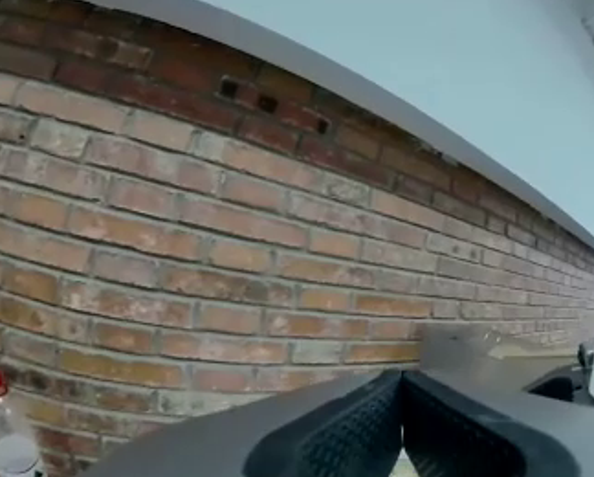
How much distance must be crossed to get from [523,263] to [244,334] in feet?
3.14

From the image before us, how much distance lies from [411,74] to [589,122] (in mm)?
1165

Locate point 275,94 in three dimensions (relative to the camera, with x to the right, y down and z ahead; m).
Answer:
(-0.054, -0.280, 0.531)

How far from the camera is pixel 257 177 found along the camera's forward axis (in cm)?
53.1

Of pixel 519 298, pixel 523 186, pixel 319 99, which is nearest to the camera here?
pixel 319 99

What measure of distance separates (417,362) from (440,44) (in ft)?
2.58

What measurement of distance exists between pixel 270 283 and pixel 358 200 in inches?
9.85

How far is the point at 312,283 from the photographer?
0.56 m

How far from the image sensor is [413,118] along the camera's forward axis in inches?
19.72

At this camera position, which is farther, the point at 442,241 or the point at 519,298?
the point at 519,298

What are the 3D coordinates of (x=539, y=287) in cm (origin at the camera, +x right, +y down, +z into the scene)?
(96.9, 21.2, 83.1)

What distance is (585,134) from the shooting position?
73.4cm

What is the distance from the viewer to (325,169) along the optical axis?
0.57 metres

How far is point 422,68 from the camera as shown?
18.23 inches

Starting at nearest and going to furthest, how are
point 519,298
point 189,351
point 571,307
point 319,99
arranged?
point 189,351, point 319,99, point 519,298, point 571,307

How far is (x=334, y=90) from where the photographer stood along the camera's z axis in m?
0.51

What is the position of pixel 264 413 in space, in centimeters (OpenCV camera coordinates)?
(-1.3, 5.3, 8.1)

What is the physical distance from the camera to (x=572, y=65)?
70.4cm

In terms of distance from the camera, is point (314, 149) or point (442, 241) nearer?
point (314, 149)

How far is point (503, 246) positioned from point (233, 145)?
84.4 cm

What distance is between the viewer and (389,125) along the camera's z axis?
1.978 feet

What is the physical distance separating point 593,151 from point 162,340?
1702mm

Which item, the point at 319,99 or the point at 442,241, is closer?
the point at 319,99
